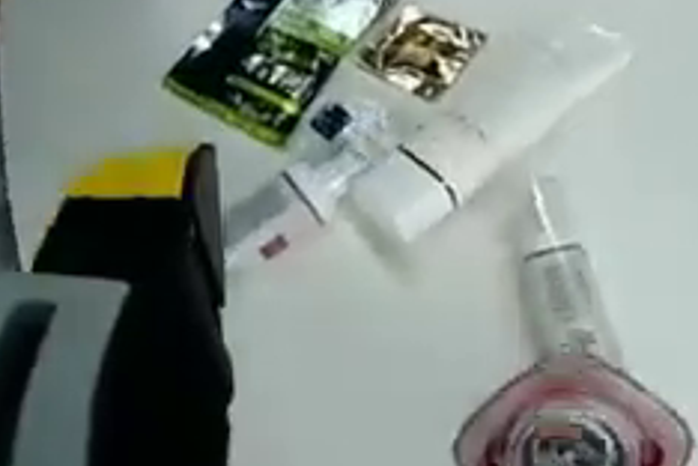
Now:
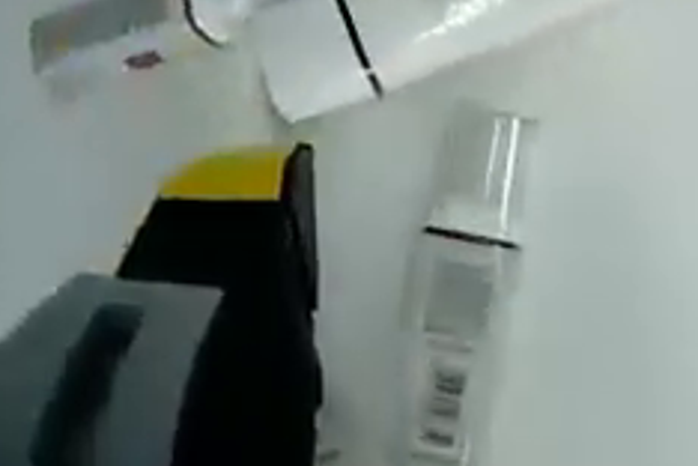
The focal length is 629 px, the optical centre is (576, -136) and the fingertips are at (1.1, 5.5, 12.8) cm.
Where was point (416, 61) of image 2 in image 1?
[473, 176]
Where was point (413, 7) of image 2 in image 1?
[460, 143]
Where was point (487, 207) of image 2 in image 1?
[554, 229]
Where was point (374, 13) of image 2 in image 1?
[436, 155]
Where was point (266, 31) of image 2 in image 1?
[364, 192]
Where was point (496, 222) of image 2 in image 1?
[563, 236]
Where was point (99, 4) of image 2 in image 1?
[228, 216]
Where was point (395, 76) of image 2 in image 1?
[463, 189]
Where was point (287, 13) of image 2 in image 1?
[376, 175]
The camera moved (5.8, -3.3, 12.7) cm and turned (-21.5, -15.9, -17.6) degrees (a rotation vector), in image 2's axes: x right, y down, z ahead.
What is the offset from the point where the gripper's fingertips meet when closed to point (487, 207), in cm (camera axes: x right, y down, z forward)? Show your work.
Same point in image 1: (554, 229)
Lens distortion: too large to triangulate
Depth by eye ≈ 15.9 cm
Right of the camera ≈ -2.5 cm
Down from the camera ≈ 9.8 cm
Offset = (right, down, depth) - fingertips = (-2.5, 9.8, 15.9) - (1.1, 5.5, 12.8) = (-3.6, 4.3, 3.1) cm
Would closing now pinch that exact spot? no
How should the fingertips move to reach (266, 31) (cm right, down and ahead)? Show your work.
Same point in image 1: (364, 192)
Lens distortion: noticeable, but triangulation still works here
Without the rotation = (364, 192) rotated by (21.5, 15.9, 17.6) degrees = (514, -119)
Parallax in x = 514 - 266 = 248 px
Pixels from centre = 514 - 576 = -62 px
Depth = (focal length · move right - pixels from centre · move ahead) / parallax = (629 · 5.8 - (-62) · 12.7) / 248 = (3648.2 - (-787.4)) / 248 = 4435.6 / 248 = 17.9 cm
Right of the camera ≈ -9.9 cm
Down from the camera ≈ 5.4 cm
Offset = (right, down, depth) - fingertips = (-9.9, 5.4, 17.9) - (1.1, 5.5, 12.8) = (-11.0, -0.1, 5.1) cm
Would closing now pinch that exact spot? no
